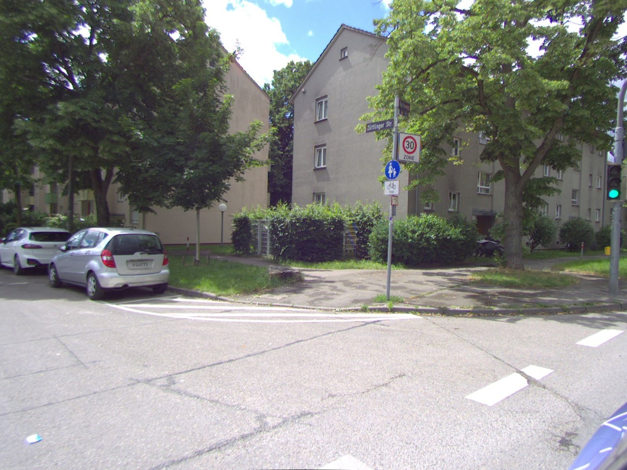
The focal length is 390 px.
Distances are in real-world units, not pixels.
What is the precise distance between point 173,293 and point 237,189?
21.7 meters

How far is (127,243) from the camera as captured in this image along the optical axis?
10.1 meters

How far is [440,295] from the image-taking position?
8.69 meters

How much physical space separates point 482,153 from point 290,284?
7737mm

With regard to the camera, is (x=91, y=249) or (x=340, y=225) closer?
(x=91, y=249)

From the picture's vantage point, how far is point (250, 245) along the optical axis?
19.6 metres

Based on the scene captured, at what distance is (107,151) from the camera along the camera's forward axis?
44.6ft

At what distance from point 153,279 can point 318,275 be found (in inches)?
194

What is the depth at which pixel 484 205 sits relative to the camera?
878 inches

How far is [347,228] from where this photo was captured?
1673cm

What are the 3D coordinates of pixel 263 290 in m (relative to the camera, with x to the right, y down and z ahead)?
(-1.24, 1.32, 9.66)

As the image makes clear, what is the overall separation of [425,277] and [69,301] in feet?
30.0

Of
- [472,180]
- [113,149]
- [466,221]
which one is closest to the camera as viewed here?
[113,149]

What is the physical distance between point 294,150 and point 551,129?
51.7ft

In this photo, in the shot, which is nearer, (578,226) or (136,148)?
(136,148)

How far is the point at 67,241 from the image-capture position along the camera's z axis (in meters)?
9.90

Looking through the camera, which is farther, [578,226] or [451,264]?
[578,226]

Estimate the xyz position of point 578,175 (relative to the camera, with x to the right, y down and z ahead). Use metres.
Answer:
(20.54, -4.45, 30.70)

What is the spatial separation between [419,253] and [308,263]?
4.45 metres

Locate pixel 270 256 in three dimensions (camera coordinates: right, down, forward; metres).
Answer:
(-1.83, 0.89, 16.67)

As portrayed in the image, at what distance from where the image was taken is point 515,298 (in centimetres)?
842

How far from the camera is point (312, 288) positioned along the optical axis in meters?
9.85

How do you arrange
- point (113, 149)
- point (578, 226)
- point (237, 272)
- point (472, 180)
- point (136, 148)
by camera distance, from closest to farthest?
1. point (237, 272)
2. point (113, 149)
3. point (136, 148)
4. point (472, 180)
5. point (578, 226)
